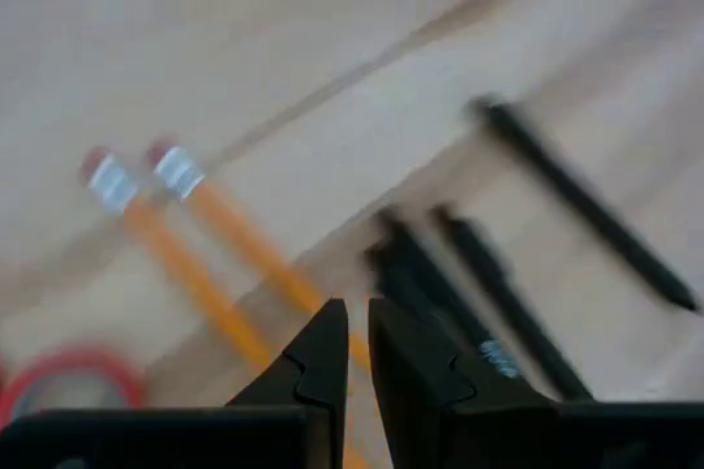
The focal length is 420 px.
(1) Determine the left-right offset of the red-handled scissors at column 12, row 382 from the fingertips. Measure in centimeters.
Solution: Estimate: 10 centimeters left.
